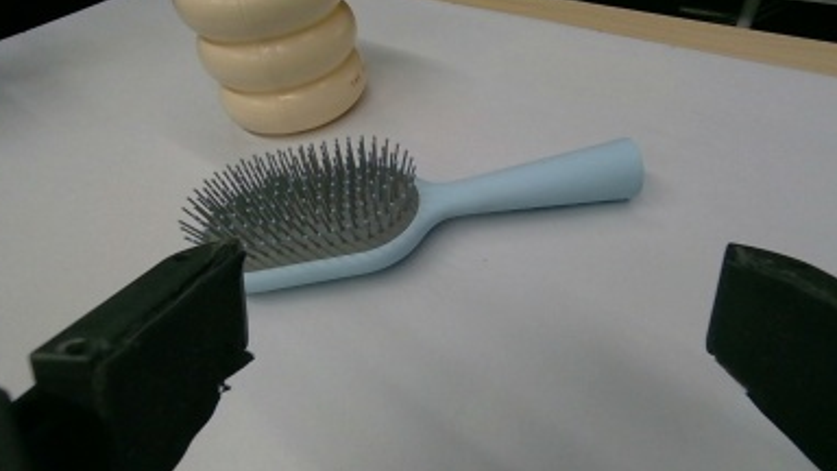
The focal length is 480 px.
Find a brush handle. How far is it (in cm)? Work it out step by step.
Pixel: (591, 175)
Edge pixels: (438, 212), (642, 164)
Apparent size = √((642 − 438)² + (212 − 164)²) = 210 px
True size ≈ 10.1 cm
Depth = focal length × true size / apparent size = 480 × 10.1 / 210 = 23.1 cm
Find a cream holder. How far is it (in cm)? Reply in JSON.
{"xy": [264, 9], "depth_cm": 25.8}
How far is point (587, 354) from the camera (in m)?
0.19
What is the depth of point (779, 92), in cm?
29.3
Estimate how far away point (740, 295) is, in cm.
7.8
